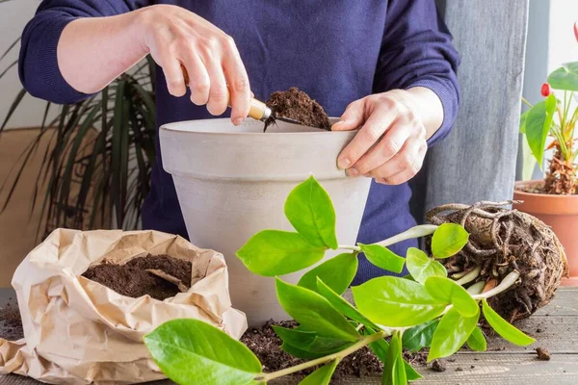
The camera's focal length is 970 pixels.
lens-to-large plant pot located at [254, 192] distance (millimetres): 1028
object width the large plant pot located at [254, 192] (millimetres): 233
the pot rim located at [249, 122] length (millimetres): 227
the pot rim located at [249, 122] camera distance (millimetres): 1187
